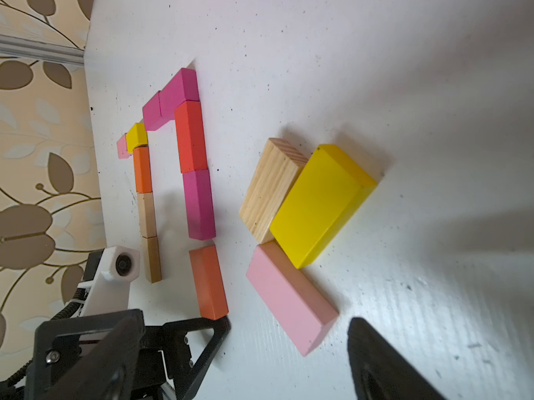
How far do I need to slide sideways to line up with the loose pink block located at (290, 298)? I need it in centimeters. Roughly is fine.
Just about 3 centimeters to the right.

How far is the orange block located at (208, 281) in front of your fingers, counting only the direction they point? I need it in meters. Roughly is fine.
Estimated 0.11 meters.

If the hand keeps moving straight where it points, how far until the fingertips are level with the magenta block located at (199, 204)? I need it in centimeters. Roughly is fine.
About 14 centimeters, forward only.

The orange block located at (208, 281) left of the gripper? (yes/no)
yes

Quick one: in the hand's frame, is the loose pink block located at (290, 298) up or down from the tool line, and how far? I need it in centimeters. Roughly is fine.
It's 3 centimeters down.

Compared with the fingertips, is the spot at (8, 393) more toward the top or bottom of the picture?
The spot at (8, 393) is closer to the bottom edge than the fingertips.

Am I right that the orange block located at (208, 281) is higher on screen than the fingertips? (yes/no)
Yes.

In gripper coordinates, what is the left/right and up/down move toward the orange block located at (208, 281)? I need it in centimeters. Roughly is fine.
The gripper should go 3 centimeters to the left and 8 centimeters down.

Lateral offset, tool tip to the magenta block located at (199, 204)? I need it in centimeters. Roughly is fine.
Around 3 centimeters to the left.

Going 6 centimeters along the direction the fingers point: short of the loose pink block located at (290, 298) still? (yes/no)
no

